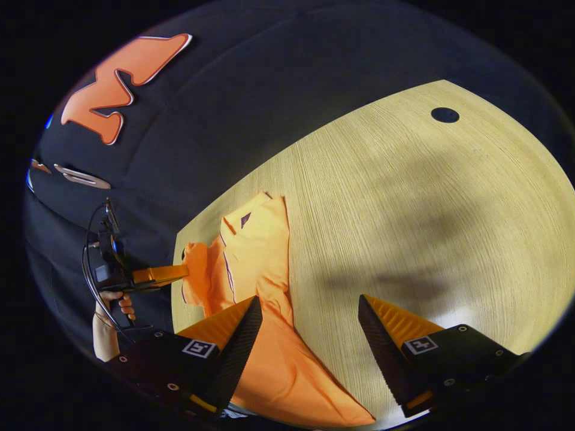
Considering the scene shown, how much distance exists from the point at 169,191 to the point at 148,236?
1.206 ft

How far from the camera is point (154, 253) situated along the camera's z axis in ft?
2.56

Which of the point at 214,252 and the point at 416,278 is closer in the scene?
the point at 416,278

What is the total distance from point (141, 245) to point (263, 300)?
78.4 centimetres

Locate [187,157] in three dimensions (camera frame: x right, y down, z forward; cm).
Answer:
(-24.8, -16.1, 41.2)

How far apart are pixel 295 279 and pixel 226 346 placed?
20.1 centimetres

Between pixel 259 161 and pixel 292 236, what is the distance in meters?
0.27

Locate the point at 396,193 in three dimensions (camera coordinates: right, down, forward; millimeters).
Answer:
(141, -34, 221)

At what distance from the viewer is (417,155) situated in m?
0.22

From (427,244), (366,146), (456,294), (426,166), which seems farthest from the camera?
(366,146)

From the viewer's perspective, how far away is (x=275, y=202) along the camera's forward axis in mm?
361

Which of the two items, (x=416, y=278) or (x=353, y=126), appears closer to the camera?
(x=416, y=278)

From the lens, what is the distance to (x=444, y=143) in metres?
0.19

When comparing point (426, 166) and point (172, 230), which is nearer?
point (426, 166)

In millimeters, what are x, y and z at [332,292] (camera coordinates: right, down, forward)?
(55, 111, 223)

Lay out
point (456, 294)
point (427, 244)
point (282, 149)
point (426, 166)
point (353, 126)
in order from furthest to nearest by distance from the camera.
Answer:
point (282, 149)
point (353, 126)
point (426, 166)
point (427, 244)
point (456, 294)

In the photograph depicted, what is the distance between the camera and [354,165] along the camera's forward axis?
0.29 m

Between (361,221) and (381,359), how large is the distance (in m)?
0.20

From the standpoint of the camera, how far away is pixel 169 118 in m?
0.29

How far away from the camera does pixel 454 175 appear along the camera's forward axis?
170mm

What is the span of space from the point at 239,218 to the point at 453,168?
0.42 m

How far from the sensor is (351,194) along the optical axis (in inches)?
10.56

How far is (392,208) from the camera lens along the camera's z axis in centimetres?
21.7
